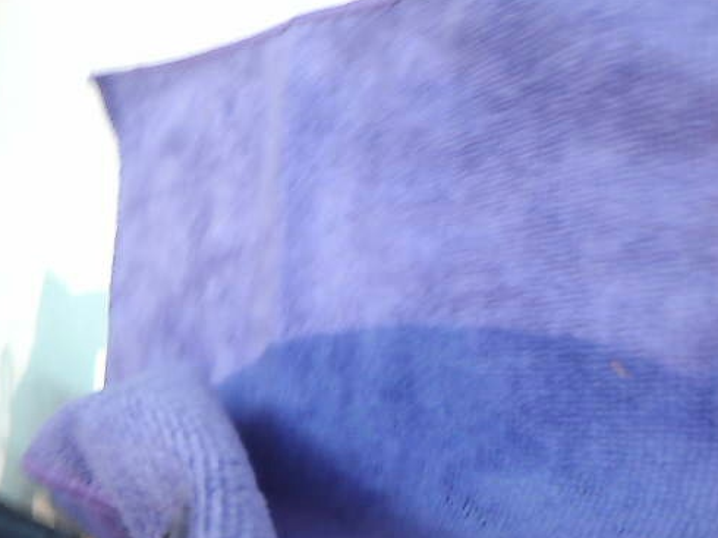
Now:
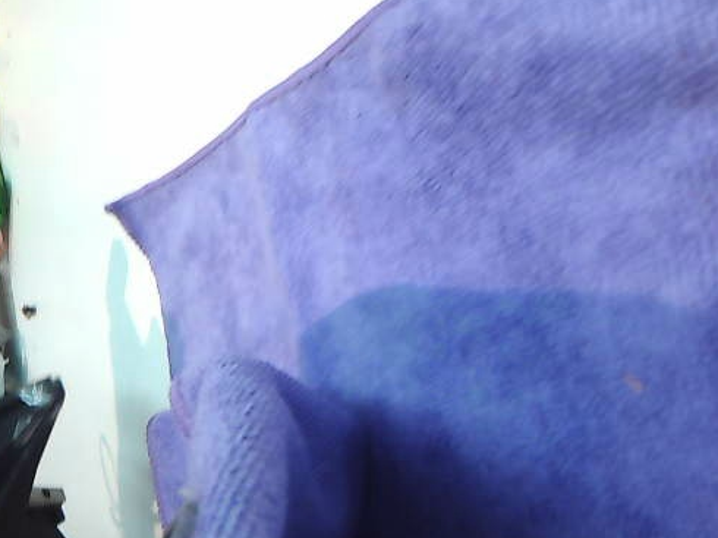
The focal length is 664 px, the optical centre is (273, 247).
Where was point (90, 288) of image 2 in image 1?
[29, 170]
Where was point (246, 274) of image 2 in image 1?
[238, 180]
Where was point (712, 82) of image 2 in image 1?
out of view
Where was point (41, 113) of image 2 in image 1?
out of view
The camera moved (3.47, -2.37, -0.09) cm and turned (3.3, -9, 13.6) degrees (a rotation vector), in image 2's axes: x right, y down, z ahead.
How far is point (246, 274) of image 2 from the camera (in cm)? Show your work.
Same point in image 1: (238, 180)
Lens distortion: small
With the camera's turn undone = (238, 180) rotated by (-3.3, 9, -13.6) degrees = (331, 216)
Shift in x = 331 - 246 = 85 px
Pixels from centre = 331 - 273 = 58 px
Depth = (focal length · move right - pixels from centre · move ahead) / shift = (664 · 3.47 - 58 · (-0.09)) / 85 = (2304.08 - (-5.22)) / 85 = 2309.3 / 85 = 27.2 cm
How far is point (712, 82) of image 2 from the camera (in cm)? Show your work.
Same point in image 1: out of view, so can't triangulate
Depth by eye ≈ 11.5 cm
